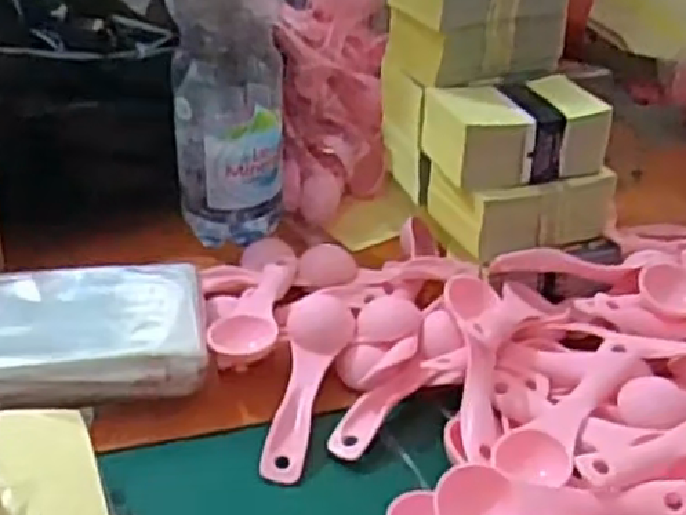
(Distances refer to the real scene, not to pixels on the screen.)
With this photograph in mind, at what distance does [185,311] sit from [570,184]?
0.235m

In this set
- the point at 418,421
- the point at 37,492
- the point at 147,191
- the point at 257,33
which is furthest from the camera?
the point at 147,191

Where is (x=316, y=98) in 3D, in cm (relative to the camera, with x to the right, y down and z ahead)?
(-1.8, -11.1, 65.9)

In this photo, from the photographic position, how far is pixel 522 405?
0.471m

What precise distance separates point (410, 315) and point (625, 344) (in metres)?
0.114

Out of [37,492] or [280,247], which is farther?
[280,247]

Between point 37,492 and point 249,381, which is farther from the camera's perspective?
point 249,381

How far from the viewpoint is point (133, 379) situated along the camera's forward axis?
0.468m

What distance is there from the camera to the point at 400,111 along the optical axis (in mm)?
606

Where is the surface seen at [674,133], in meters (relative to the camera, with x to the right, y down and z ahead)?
(0.282, -0.106, 0.807)

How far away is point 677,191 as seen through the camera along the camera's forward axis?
2.339ft

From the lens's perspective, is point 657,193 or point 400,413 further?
point 657,193

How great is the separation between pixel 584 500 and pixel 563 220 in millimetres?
195

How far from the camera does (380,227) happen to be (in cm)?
64.7

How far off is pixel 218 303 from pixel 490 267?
0.157 m

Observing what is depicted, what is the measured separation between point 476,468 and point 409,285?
0.169 metres

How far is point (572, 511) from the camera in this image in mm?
416

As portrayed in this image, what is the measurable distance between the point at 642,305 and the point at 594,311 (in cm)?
2.6

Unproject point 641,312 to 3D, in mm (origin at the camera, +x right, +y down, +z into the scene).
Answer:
(162, 30, 515)

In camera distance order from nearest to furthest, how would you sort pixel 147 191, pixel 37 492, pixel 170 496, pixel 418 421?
pixel 37 492
pixel 170 496
pixel 418 421
pixel 147 191

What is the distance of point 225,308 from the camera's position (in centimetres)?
52.4

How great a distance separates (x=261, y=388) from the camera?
0.508 metres

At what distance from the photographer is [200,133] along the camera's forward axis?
558mm
